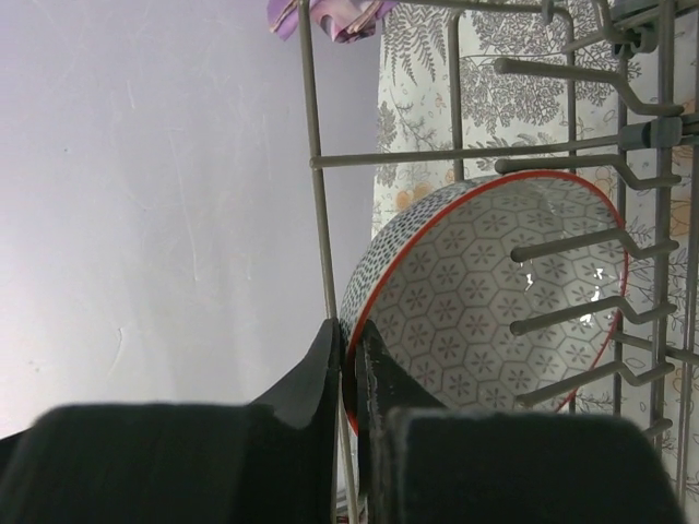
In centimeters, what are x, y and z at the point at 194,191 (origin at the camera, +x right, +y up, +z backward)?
(-17.7, 8.6, -48.6)

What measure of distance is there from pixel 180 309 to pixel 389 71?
0.375 m

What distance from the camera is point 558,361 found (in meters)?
0.177

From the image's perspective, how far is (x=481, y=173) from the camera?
326mm

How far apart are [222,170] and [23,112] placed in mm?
186

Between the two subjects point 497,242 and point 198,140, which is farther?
point 198,140

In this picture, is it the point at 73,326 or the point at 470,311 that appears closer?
the point at 470,311

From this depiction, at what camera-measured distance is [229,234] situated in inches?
20.55

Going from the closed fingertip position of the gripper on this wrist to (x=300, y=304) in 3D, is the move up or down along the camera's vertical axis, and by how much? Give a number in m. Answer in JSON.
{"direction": "down", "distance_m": 0.033}

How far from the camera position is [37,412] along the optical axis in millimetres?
532

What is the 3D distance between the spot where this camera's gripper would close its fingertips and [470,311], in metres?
0.059

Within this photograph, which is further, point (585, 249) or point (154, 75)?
point (154, 75)

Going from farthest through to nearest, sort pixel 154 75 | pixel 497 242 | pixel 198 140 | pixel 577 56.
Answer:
pixel 198 140
pixel 154 75
pixel 577 56
pixel 497 242

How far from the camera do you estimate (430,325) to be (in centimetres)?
17.3

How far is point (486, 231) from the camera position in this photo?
0.543 ft

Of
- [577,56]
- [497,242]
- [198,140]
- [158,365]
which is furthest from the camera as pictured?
[158,365]

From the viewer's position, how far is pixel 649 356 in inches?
8.62

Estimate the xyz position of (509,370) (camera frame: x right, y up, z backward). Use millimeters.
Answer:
(67, -43, -179)

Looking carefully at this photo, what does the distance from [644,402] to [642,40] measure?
0.178 meters

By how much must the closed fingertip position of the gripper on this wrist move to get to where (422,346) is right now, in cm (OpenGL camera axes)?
(2.9, -1.3, -2.2)

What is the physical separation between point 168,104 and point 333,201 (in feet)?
0.714

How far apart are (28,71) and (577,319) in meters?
0.480

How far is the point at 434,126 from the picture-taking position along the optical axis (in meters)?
0.374

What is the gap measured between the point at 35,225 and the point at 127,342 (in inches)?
6.82

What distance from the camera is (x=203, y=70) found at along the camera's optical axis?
1.429 ft

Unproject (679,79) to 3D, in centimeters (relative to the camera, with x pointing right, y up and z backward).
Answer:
(14.5, 8.3, -18.5)

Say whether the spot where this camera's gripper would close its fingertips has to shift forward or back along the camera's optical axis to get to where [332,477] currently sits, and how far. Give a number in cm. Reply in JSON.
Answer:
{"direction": "back", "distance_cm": 9.3}
